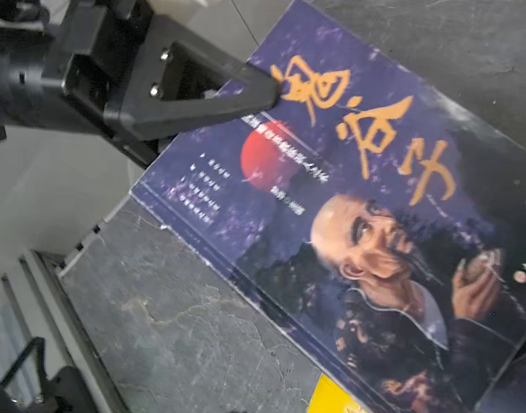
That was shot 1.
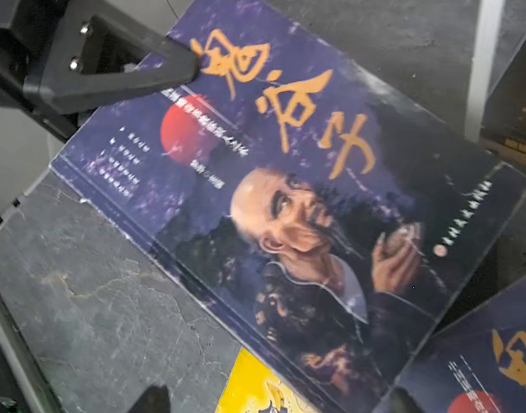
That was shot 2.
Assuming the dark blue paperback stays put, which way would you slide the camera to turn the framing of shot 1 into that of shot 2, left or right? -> right
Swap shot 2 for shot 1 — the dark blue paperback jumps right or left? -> right
